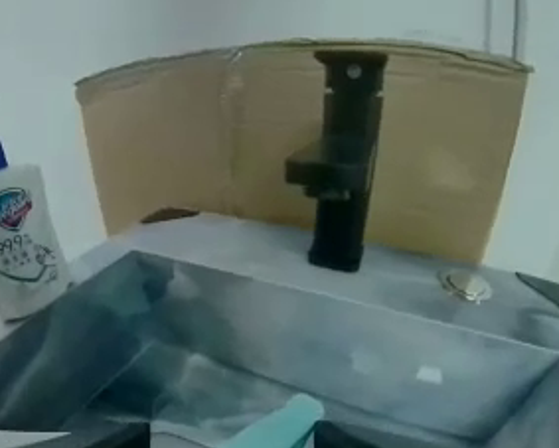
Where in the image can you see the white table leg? I don't see the white table leg anywhere in the frame.
Point column 238, row 66 vs the black tap: is the first one farther from the camera? (Y/N) Y
How far off is the steel sink at pixel column 437, row 338 from whoever took this picture? No need to be exact. 216 millimetres
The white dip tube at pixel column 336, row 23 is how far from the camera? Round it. I don't see a white dip tube.
